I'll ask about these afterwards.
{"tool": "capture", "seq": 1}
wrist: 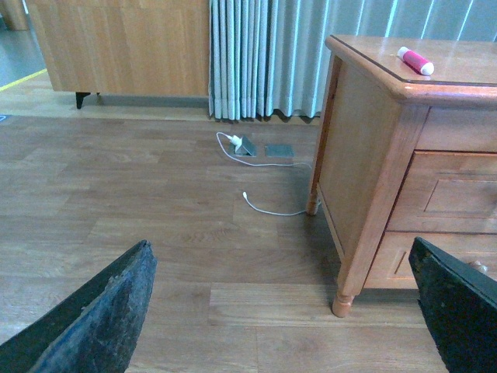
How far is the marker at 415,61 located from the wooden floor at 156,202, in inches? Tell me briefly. They're about 31.9 inches apart.
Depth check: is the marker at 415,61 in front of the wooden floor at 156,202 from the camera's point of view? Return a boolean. True
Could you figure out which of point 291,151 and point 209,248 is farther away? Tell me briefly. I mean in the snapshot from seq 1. Point 291,151 is deeper.
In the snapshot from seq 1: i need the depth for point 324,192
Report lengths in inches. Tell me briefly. Close to 32.4 inches.
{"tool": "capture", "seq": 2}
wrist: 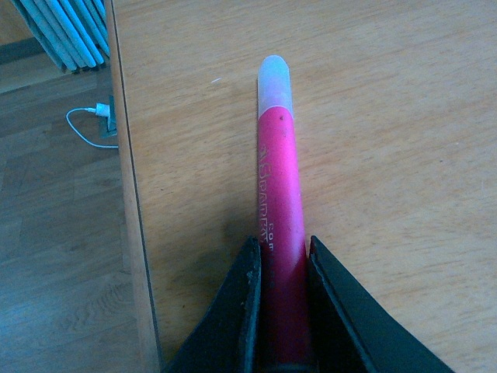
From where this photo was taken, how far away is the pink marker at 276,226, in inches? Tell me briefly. 3.8 inches or so.
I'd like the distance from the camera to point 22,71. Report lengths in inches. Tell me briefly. Looks like 40.7 inches.
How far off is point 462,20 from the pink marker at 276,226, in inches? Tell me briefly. Looks like 6.5 inches.
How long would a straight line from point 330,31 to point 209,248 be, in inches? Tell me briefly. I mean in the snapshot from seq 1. Roughly 43.6 inches.
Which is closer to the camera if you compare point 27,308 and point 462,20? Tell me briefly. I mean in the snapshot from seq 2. Point 462,20 is closer.
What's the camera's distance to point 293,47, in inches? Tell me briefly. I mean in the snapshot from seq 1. Around 54.3 inches.
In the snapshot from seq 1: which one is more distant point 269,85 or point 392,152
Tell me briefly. Point 269,85.
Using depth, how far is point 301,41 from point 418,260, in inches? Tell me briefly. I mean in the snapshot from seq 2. 5.1 inches or so.
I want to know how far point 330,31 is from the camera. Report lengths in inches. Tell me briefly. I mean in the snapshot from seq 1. Roughly 53.6 inches.
